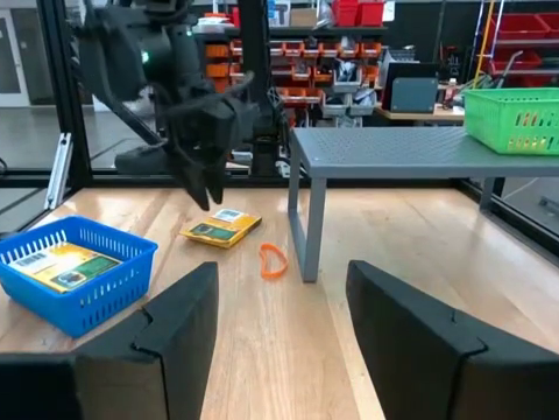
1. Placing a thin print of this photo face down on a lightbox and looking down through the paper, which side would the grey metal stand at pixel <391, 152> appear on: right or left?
left
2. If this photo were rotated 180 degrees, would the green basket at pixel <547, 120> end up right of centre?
no
